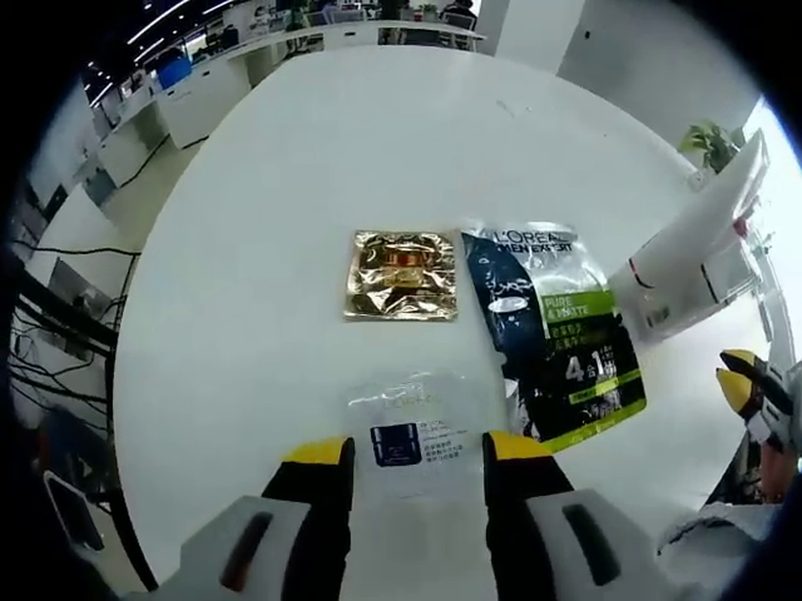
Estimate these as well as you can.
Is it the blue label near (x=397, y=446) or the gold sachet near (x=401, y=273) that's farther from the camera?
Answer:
The gold sachet
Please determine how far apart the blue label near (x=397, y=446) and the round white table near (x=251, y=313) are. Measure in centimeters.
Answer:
11.5 cm
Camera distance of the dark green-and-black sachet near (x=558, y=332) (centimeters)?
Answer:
14.6 cm
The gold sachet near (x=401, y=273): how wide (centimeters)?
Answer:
6.5 cm
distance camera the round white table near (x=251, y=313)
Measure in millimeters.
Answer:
140 mm
